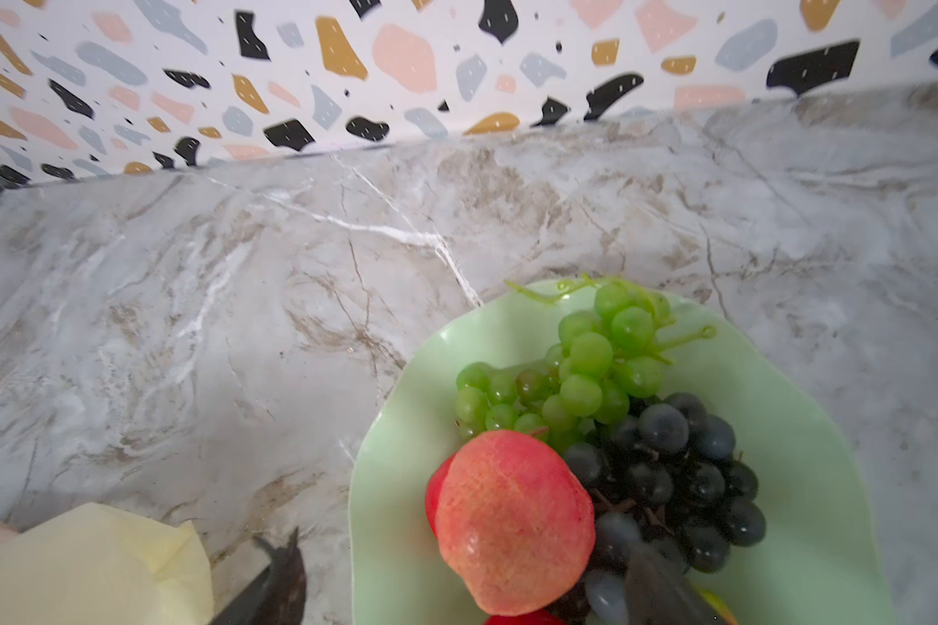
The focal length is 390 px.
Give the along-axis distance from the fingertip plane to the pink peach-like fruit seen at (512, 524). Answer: ~1.1 in
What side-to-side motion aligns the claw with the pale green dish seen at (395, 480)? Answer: 1.6 in left
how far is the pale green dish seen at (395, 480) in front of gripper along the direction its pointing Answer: ~3.8 in
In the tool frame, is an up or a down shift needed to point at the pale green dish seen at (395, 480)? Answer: down
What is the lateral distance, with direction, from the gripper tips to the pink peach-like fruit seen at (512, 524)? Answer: 0.5 in right
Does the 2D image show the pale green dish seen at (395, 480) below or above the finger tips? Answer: above
